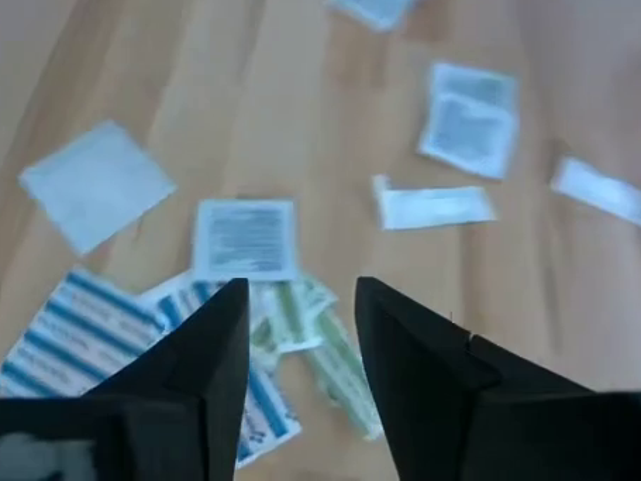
1. The thin white packet seen at <605, 192>: how far in front of the fingers, along the direction the hand points? Tell me briefly.
About 15.4cm.
2. does the gripper need to shift left to line up with the thin white packet seen at <605, 192>
no
